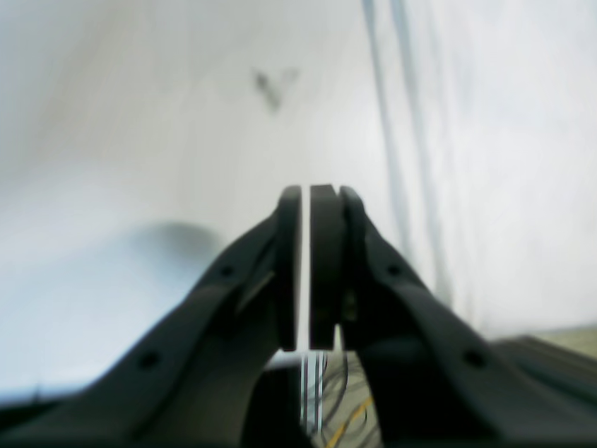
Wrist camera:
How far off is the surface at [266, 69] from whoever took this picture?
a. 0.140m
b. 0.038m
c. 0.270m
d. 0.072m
a
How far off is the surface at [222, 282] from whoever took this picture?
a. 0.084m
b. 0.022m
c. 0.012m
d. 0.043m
a
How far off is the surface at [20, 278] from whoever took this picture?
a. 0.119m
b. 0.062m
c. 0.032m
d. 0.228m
a
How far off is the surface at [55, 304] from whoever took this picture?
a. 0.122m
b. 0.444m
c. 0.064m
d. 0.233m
a
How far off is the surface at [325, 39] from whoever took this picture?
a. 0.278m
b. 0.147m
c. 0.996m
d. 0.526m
b
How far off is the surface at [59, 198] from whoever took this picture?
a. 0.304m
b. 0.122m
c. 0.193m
b
